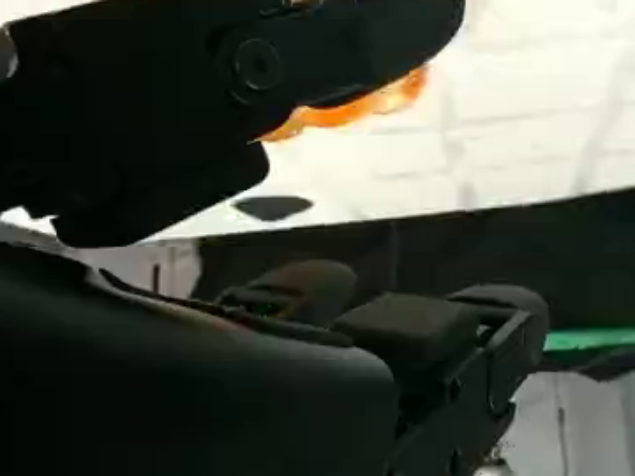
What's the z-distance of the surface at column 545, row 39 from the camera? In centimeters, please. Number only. 26.6
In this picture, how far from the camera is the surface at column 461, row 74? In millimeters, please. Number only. 301
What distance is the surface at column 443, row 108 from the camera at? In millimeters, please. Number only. 341
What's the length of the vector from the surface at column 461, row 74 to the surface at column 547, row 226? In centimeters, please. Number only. 55.2
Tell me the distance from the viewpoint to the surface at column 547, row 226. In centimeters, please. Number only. 80.7
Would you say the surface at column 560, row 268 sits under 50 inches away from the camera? yes
